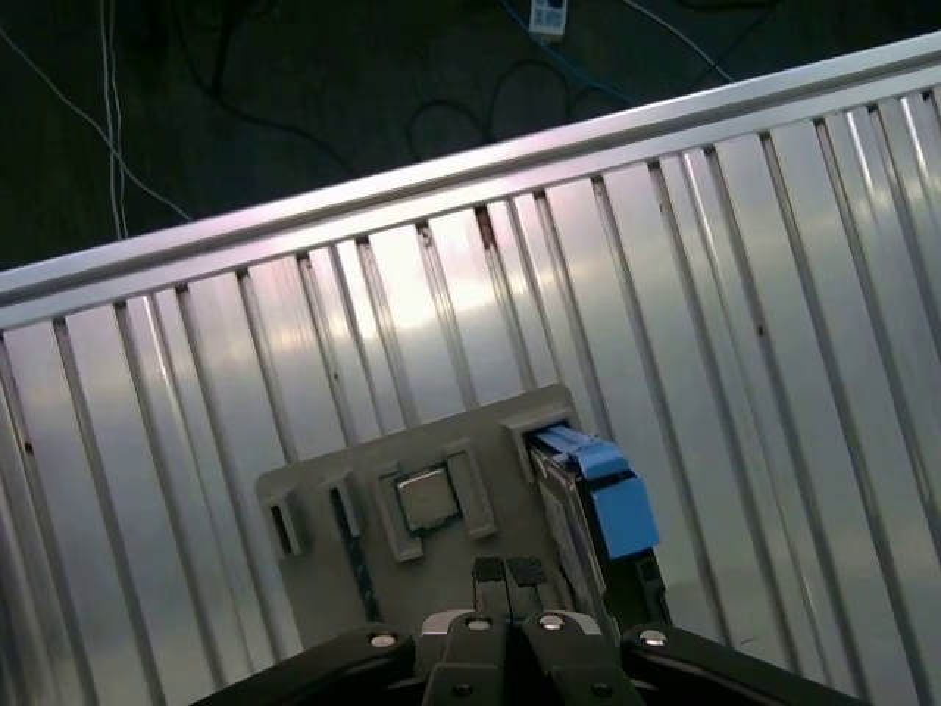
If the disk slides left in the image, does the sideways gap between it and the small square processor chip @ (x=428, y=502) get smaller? Yes.
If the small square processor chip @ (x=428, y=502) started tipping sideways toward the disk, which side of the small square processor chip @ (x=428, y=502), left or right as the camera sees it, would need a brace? Right.
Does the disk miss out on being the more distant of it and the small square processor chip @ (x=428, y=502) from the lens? Yes.
